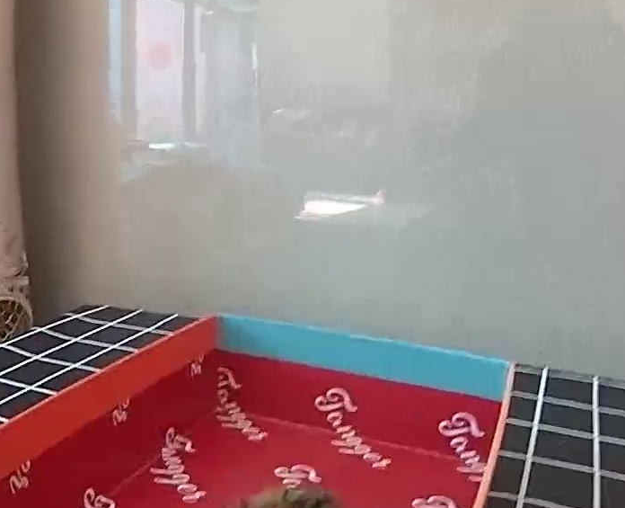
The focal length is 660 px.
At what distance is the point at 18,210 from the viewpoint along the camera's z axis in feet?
2.045

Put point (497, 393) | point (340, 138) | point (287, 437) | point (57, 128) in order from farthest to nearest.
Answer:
point (57, 128), point (340, 138), point (287, 437), point (497, 393)

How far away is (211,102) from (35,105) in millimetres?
215

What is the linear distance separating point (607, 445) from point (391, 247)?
25.2 centimetres

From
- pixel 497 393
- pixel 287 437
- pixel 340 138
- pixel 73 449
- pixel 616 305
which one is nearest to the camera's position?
pixel 73 449

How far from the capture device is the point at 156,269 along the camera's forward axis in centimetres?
63.7

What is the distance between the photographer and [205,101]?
23.38 inches

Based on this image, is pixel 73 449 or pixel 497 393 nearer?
pixel 73 449

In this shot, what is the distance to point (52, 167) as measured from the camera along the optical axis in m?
0.667

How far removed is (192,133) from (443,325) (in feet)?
0.919

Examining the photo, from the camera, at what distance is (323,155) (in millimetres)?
562

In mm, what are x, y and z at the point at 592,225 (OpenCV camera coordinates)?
(216, -30, 490)

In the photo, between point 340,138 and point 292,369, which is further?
point 340,138

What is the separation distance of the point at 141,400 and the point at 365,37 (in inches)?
14.26

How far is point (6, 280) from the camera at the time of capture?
0.618 metres

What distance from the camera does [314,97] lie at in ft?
1.832

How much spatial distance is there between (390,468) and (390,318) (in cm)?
25.0

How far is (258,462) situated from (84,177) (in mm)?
436

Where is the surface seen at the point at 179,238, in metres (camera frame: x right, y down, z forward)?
(-0.124, -0.016, 0.623)

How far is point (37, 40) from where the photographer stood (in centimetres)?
65.2

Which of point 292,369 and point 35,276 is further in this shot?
point 35,276

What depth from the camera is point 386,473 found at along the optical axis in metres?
0.311

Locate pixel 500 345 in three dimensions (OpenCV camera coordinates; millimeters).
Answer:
(153, 70, 527)
